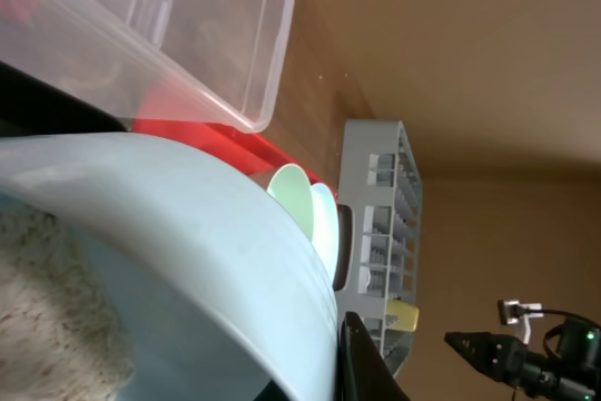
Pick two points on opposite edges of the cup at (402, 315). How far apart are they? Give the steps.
True size ≈ 6.5 cm
Edge pixels: (400, 331), (404, 302)
Size in the image = √((404 − 400)² + (331 − 302)²) = 29 px
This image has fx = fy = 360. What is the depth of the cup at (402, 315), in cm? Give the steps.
Depth = focal length × true size ÷ size in the image = 360 × 6.5 ÷ 29 = 80.7 cm
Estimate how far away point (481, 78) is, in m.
0.647
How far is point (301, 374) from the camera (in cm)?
6.1
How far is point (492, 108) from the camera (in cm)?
73.0
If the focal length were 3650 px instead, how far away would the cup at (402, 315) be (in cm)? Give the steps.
Depth = focal length × true size ÷ size in the image = 3650 × 6.5 ÷ 29 = 818.1 cm
